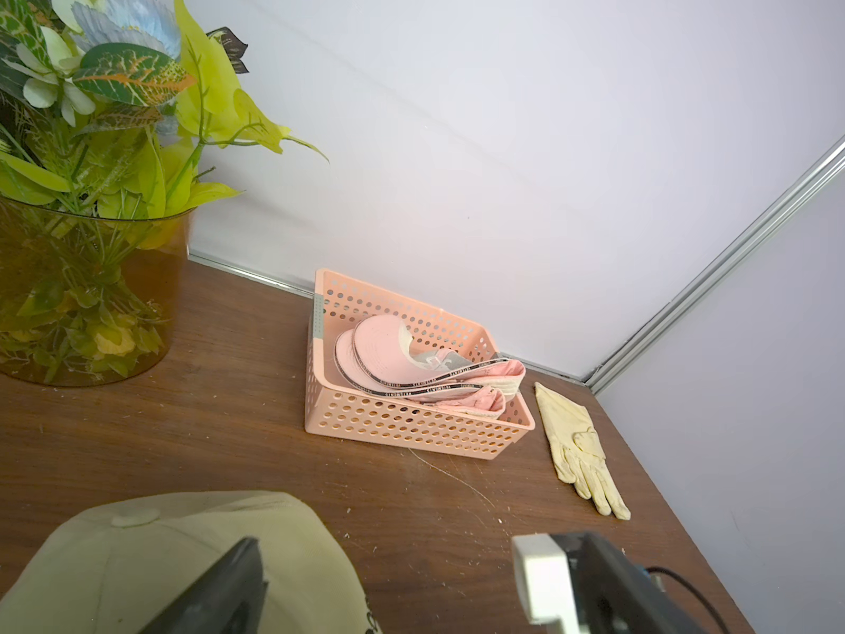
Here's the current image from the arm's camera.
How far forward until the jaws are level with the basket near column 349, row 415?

Looks like 24.2 cm.

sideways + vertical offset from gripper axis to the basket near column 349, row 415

Move the gripper 6.9 cm left and 14.4 cm down.

